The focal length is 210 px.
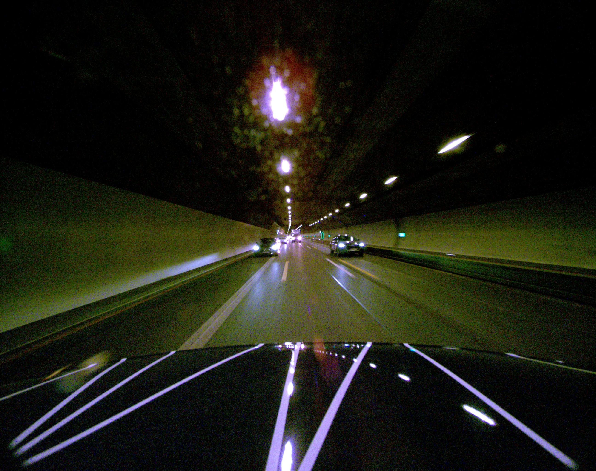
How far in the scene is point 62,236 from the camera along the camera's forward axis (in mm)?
4654

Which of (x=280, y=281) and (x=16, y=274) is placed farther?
(x=280, y=281)

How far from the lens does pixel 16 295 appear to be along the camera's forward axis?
3744 mm

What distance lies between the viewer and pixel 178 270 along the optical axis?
875 cm

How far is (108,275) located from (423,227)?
63.3 ft

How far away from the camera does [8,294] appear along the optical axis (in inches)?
144

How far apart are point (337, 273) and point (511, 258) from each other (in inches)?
342

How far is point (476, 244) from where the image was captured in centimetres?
1220

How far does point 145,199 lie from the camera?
7.04m

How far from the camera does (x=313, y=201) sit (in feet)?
73.3

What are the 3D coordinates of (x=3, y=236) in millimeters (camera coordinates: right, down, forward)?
(-5254, -31, 3722)

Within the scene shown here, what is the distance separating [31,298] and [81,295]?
34.4 inches

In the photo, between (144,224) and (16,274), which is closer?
(16,274)

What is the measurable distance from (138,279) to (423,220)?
18596mm

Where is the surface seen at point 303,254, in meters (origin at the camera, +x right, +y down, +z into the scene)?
(0.35, 1.48, 18.07)

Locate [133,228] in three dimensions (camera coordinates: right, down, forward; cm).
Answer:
(-531, -29, 670)

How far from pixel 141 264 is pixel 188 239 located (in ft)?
11.1

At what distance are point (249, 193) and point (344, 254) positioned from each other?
9045 millimetres

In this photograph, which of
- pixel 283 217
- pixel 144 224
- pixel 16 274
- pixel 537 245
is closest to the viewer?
pixel 16 274

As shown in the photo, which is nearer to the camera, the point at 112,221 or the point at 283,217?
the point at 112,221

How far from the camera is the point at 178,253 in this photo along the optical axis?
9168 millimetres

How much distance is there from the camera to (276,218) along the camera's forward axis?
39456 mm

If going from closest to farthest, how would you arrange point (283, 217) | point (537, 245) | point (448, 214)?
point (537, 245) < point (448, 214) < point (283, 217)
